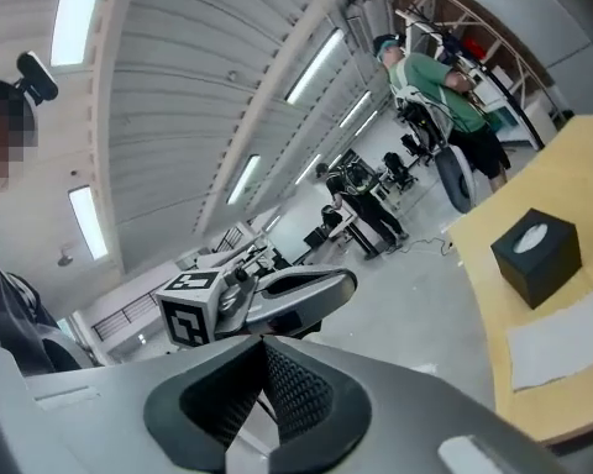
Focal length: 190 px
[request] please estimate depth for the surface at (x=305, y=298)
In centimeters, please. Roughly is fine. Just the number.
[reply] 15
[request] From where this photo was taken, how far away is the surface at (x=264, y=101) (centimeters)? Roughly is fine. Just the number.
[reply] 225
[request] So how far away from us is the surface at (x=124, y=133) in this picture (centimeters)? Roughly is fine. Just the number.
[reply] 119
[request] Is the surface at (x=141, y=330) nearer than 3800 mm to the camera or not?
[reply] No
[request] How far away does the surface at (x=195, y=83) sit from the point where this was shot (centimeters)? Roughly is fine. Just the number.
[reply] 142
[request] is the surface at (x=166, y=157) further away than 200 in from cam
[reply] No
